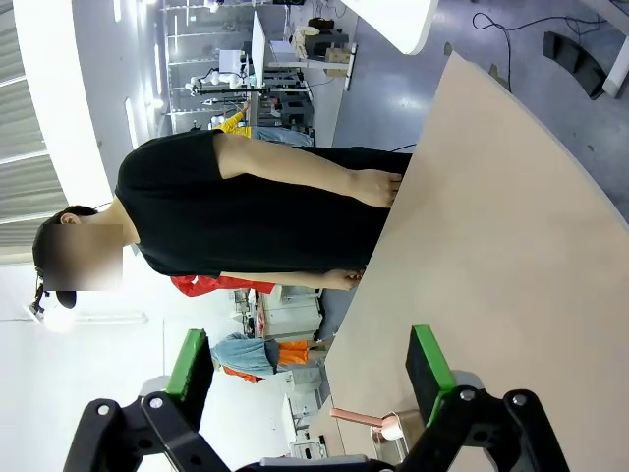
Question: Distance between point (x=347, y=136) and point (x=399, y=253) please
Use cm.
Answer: 282.1

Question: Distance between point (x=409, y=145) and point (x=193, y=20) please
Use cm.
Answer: 411.4

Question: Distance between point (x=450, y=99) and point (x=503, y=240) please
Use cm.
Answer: 22.8

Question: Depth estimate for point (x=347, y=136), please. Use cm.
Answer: 331.2

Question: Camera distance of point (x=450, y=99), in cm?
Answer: 48.3

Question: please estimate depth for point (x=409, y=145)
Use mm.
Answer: 2204

